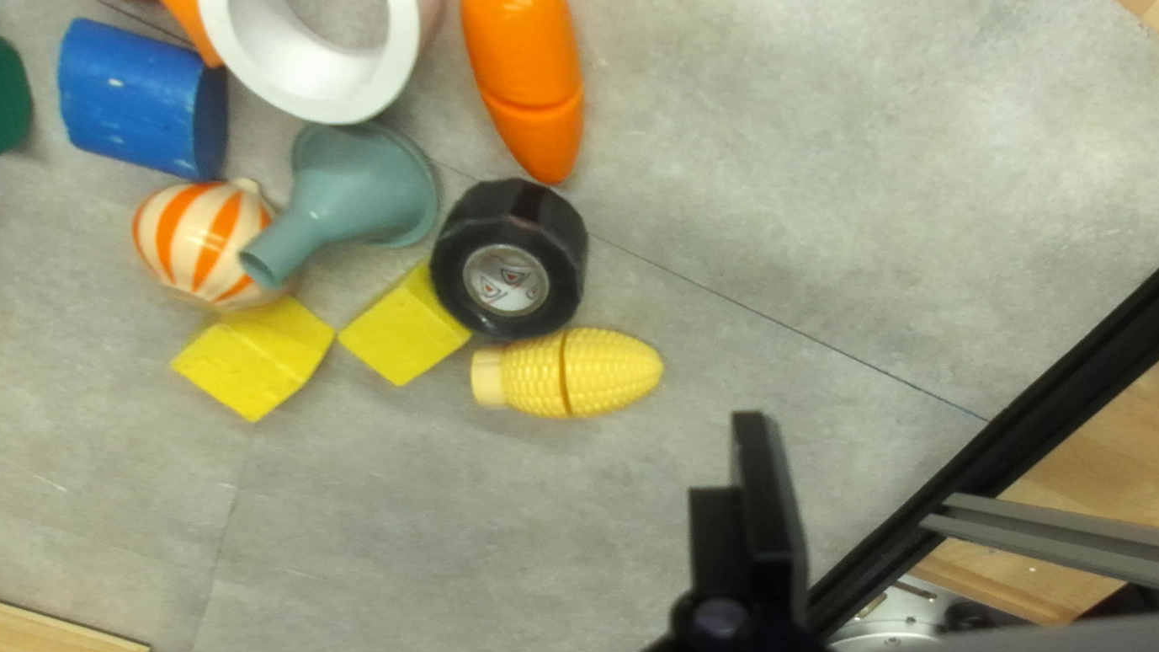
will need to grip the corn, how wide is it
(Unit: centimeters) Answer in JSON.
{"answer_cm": 3.5}
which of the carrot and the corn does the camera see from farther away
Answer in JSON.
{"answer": "corn"}
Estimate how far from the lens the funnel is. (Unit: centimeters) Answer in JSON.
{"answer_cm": 32.0}
